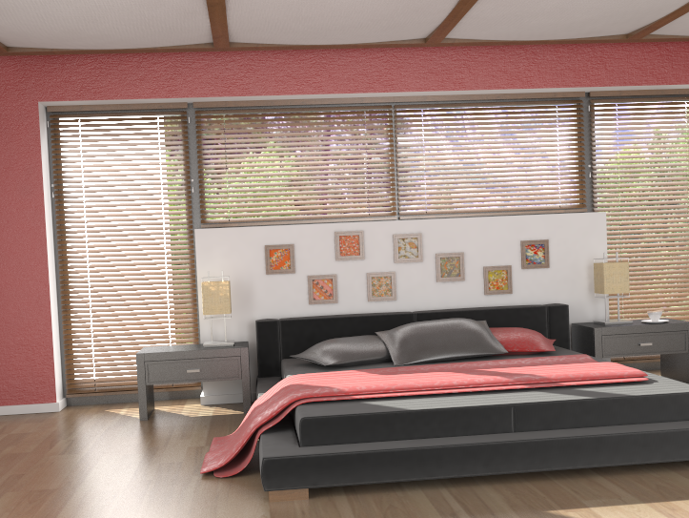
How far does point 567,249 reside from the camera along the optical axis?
19.8 ft

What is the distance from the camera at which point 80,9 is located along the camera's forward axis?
14.7 feet

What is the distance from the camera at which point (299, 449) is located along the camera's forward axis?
3.46 m

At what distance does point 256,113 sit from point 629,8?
258cm

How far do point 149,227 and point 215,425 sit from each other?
1688mm

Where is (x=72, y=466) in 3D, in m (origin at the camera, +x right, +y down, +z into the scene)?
(-1.34, 1.02, 4.13)

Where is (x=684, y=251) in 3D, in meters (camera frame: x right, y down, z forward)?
(2.57, -0.06, 6.43)

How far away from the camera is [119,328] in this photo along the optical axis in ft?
19.5

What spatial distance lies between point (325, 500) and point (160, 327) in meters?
2.93

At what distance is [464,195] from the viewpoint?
6.24m

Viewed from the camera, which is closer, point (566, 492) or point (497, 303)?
point (566, 492)

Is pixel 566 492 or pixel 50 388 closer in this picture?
pixel 566 492

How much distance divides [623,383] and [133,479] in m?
2.33

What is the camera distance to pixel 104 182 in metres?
6.00

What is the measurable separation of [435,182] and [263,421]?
9.49 ft

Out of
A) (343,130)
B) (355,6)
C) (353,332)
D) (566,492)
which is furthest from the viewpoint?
(343,130)

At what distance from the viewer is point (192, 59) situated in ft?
19.1

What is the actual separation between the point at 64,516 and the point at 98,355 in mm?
2734

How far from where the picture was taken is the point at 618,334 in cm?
560

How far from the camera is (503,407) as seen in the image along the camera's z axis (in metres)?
3.61

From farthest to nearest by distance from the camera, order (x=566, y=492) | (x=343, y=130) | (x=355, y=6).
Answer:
(x=343, y=130) > (x=355, y=6) > (x=566, y=492)

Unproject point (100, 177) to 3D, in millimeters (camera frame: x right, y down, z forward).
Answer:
(-1726, -572, 5992)
